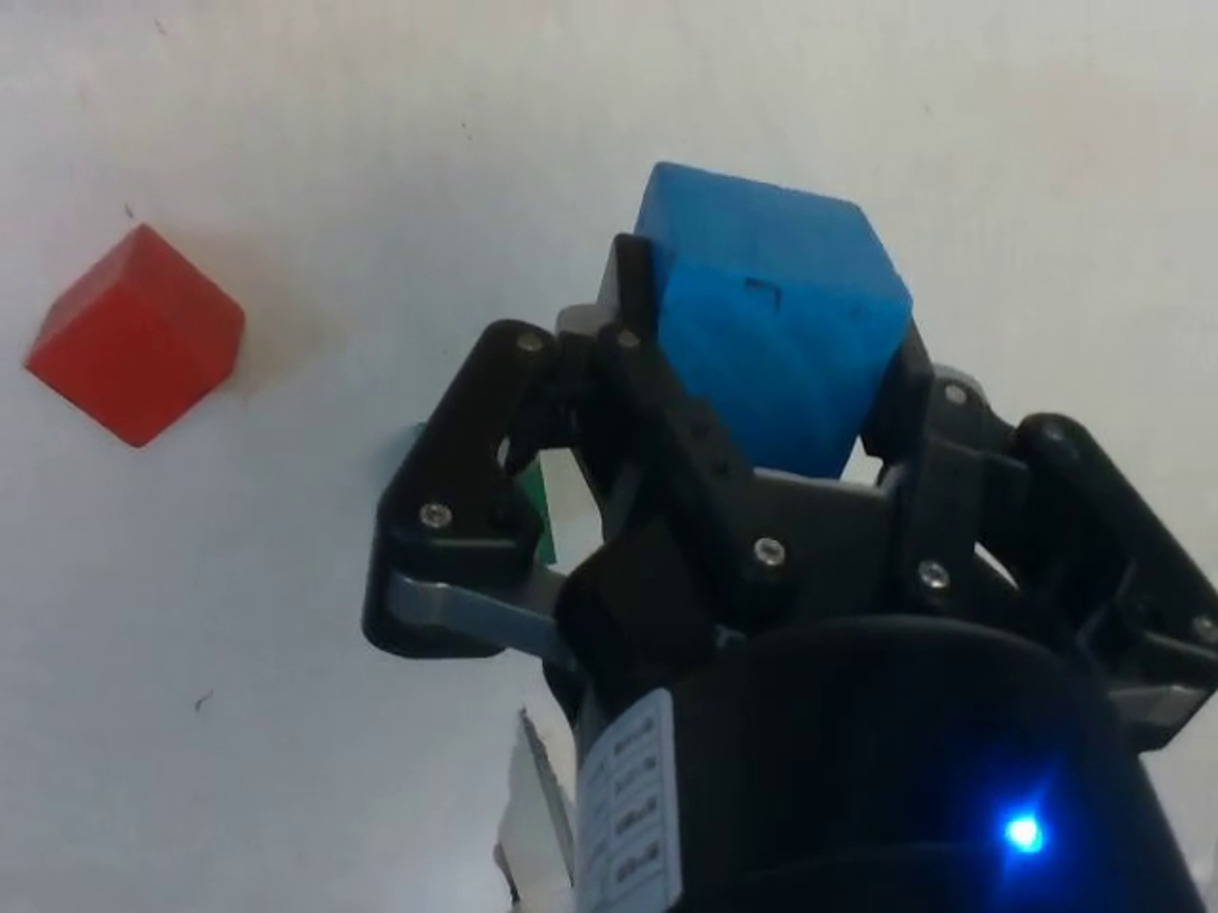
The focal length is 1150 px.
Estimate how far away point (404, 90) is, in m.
0.412
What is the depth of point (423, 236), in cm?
44.3
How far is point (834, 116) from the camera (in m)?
0.440
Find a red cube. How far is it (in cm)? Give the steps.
Pixel: (134, 335)
Edge pixels: (82, 407), (200, 273)
Size in pixels = sqrt((200 - 82)**2 + (407 - 273)**2) = 179 px
True size ~ 6.5 cm
Distance from the camera = focal length * true size / size in pixels = 1150 * 6.5 / 179 = 41.8 cm
